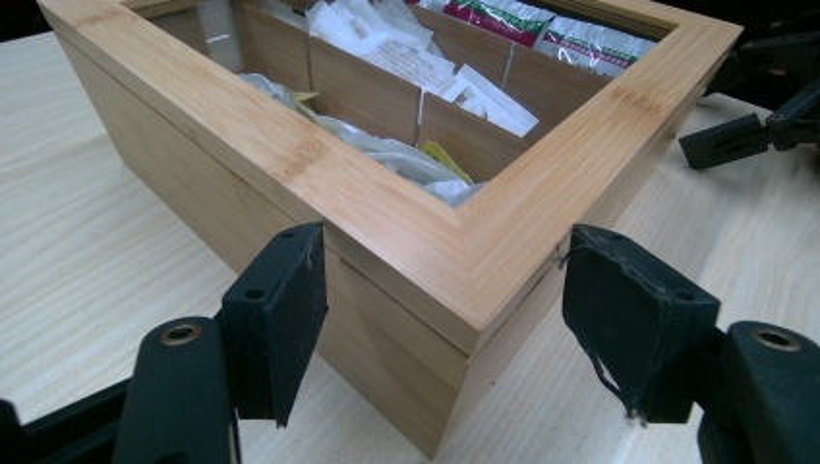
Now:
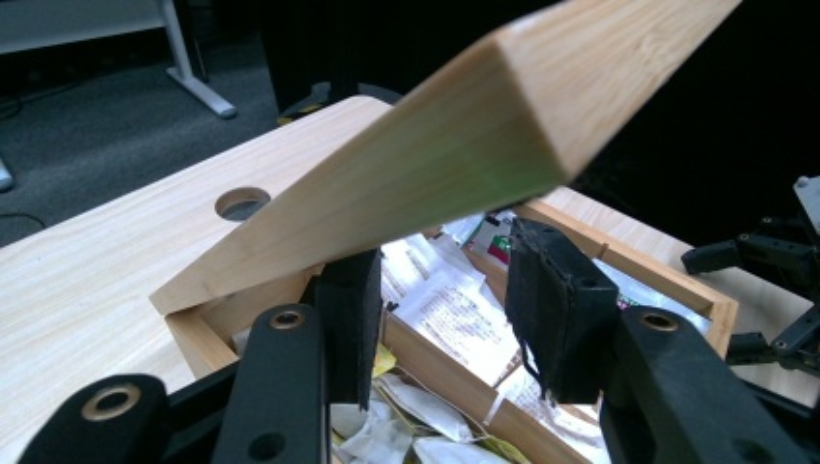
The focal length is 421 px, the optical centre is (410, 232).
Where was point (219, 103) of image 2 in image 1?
hidden
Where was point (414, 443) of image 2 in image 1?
hidden
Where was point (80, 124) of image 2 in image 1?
hidden
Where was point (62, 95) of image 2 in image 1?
hidden
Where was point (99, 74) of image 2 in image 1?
hidden
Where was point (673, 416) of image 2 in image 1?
on the gripper
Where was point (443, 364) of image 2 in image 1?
[365, 78]
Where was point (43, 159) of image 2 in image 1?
hidden
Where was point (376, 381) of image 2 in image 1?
[292, 107]
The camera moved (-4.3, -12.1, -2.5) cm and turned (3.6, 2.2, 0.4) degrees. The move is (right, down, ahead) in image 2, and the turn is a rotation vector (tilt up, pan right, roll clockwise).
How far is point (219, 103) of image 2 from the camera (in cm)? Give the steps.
In image 1: hidden, so can't triangulate
Depth ≈ 173.6 cm
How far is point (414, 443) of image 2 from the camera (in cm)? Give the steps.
In image 1: hidden, so can't triangulate
Depth ≈ 19.1 cm
